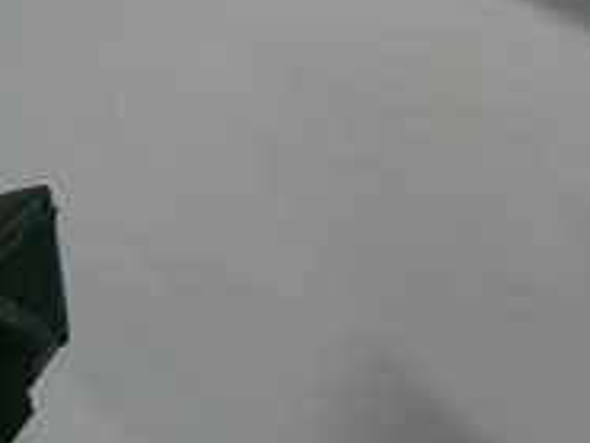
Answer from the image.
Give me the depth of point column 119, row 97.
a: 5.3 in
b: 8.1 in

b

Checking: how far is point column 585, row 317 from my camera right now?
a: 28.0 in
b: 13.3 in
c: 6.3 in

c

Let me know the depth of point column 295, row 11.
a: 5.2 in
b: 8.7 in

b

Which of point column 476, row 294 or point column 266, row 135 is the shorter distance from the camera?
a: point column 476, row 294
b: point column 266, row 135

a

